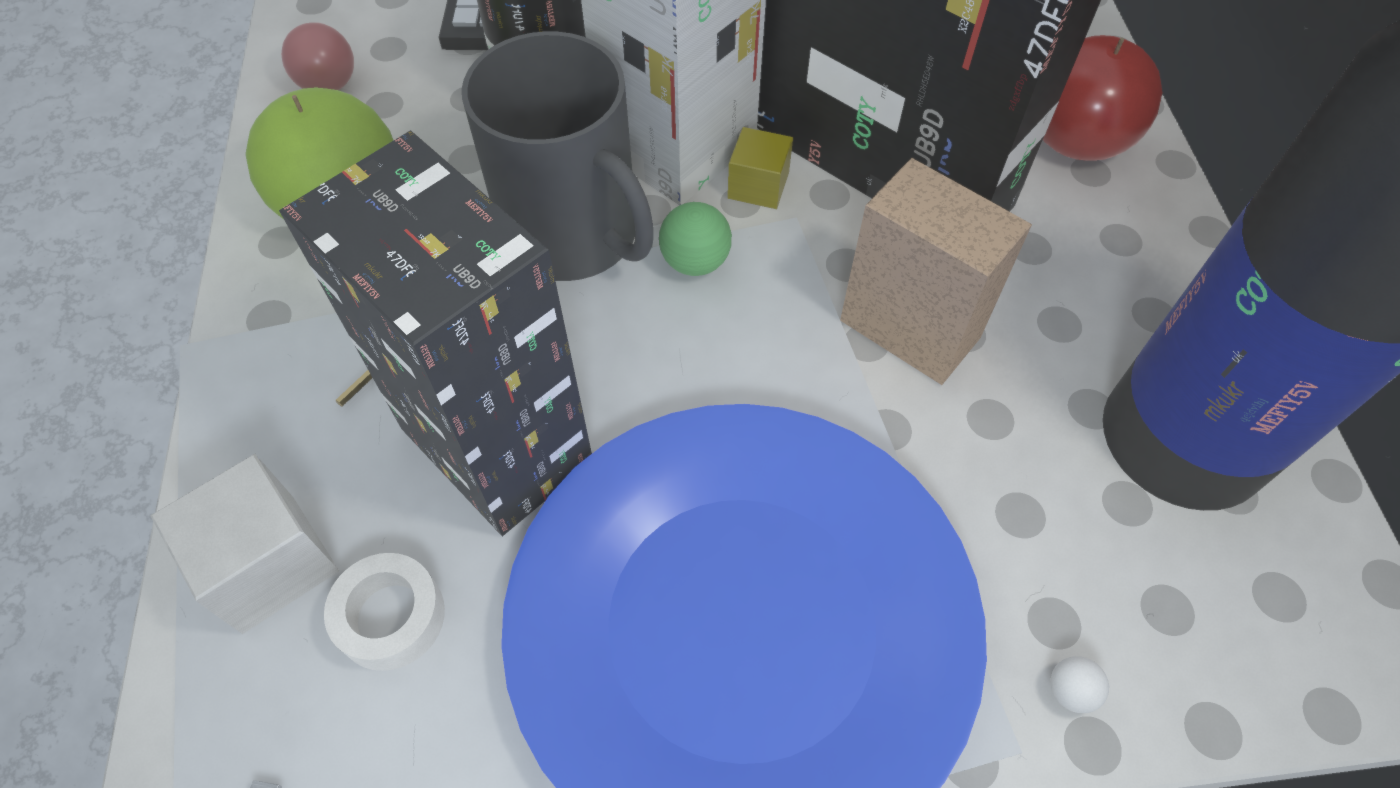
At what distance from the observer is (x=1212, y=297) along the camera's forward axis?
0.405m

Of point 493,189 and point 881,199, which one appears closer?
point 881,199

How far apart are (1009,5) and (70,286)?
159.1cm

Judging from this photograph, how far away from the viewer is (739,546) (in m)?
0.474

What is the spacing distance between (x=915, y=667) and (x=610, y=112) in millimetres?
309

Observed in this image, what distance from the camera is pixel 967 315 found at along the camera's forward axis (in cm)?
47.2

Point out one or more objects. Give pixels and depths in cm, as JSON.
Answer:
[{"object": "block", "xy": [759, 167], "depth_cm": 57.0}]

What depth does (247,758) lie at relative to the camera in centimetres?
42.6

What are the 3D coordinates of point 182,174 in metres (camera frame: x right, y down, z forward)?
(-0.905, -0.384, 1.656)

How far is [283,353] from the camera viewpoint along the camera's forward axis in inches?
21.19

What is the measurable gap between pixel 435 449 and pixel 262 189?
203 millimetres

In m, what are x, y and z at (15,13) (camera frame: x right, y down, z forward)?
(-1.356, -0.754, 1.876)

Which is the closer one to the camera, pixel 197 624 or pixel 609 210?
pixel 197 624

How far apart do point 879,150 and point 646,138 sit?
140mm

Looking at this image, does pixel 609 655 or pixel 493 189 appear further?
pixel 493 189

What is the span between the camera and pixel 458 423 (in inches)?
15.10

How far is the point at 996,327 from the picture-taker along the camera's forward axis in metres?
0.550

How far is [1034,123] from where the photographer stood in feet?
1.667
